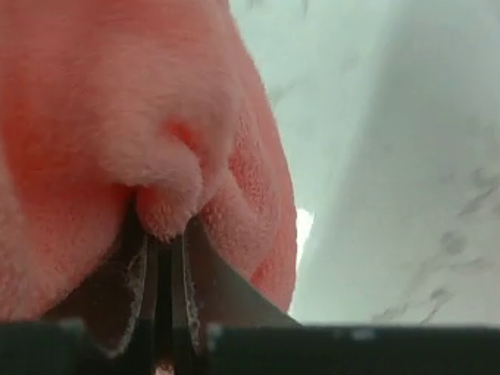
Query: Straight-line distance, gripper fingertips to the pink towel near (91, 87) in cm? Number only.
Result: 5.2
